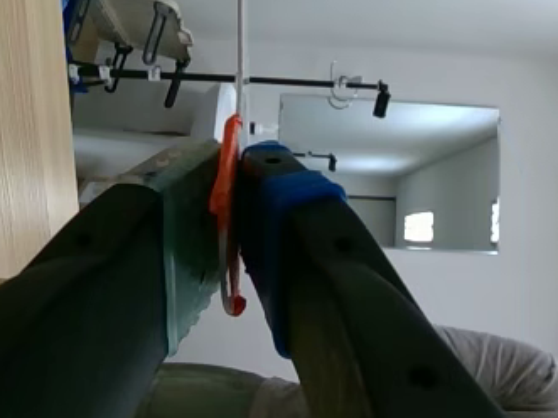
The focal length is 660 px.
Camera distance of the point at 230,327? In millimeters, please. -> 2509 millimeters
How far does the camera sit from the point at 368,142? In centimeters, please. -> 286.1 centimeters
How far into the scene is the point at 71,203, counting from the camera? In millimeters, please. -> 582 millimeters
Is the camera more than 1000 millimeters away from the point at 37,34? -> no
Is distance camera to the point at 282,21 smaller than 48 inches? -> no
